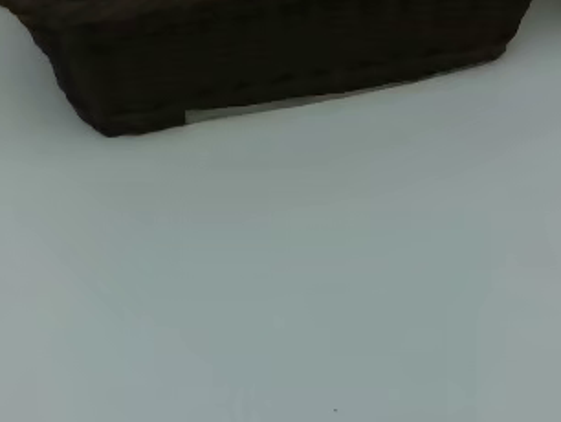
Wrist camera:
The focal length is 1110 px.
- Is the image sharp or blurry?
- Blurry
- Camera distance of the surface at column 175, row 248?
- Estimated at 0.528 meters.
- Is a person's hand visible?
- No
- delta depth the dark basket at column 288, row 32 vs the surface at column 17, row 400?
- It's 0.079 meters deeper.
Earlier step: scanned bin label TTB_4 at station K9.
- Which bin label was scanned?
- The scanned bin label was TTB_4.
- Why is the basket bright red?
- The basket isn't red; it is dark brown or nearly black.
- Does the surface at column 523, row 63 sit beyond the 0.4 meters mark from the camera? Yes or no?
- Yes
